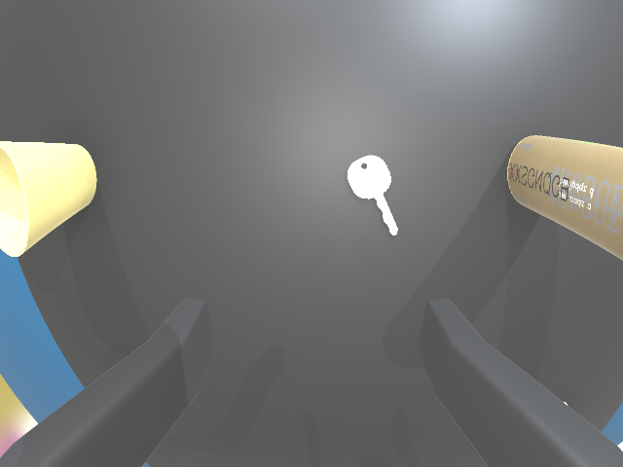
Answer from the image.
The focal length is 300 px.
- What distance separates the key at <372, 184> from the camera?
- ~0.18 meters.
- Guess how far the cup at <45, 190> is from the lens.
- ~0.13 meters.
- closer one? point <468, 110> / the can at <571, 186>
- The can at <571, 186>.
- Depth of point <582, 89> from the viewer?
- ~0.14 meters.
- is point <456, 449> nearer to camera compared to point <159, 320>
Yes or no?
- No.
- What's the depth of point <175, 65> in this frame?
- ~0.16 meters.
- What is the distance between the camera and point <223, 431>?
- ~0.29 meters.
